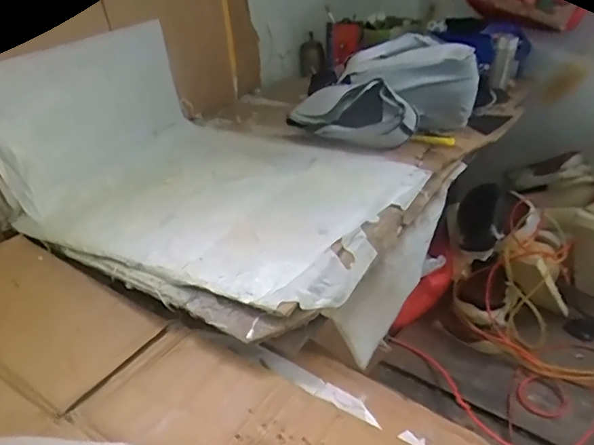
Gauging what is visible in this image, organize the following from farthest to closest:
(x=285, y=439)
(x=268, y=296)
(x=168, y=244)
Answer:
(x=168, y=244), (x=268, y=296), (x=285, y=439)

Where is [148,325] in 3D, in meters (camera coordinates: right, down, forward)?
(-0.257, 0.178, 0.884)

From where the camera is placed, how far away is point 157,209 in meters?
1.104

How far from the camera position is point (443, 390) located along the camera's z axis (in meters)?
1.541

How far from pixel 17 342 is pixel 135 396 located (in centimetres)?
23.5

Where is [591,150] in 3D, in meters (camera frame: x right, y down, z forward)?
(0.980, -0.238, 1.697)

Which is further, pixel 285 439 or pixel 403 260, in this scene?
pixel 403 260

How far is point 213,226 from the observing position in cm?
101.7

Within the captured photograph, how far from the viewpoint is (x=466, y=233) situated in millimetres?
1650

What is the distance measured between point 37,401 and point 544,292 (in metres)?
1.513

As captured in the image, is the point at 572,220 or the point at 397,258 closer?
the point at 397,258

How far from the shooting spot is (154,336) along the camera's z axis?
86.2 centimetres

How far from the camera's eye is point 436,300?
1703mm

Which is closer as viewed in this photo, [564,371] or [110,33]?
[110,33]

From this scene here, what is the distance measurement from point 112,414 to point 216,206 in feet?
1.519

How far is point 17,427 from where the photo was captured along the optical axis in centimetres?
73.4

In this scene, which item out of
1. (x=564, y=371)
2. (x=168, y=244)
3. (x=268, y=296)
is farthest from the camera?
(x=564, y=371)

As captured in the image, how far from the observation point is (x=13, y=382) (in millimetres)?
786

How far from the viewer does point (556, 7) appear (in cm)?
147.9

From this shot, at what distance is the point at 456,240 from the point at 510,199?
0.720 feet

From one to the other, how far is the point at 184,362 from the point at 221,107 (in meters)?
1.005

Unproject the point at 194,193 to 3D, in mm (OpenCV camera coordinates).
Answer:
(-229, -65, 1146)

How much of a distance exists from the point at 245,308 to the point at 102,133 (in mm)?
697
